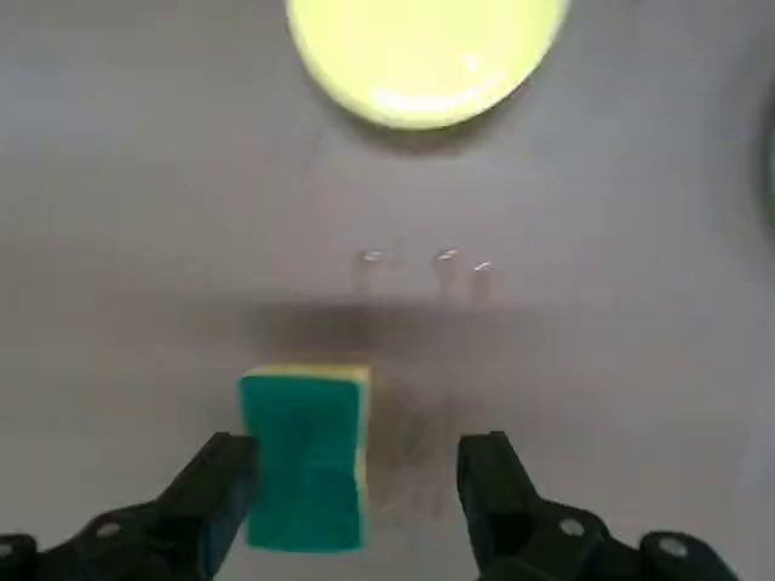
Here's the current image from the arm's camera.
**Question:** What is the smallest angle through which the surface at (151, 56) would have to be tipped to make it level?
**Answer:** 0°

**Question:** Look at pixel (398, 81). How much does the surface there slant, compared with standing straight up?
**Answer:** 83°

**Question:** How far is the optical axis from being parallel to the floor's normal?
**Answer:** 9°

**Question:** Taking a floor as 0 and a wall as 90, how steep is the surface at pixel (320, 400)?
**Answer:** 2°

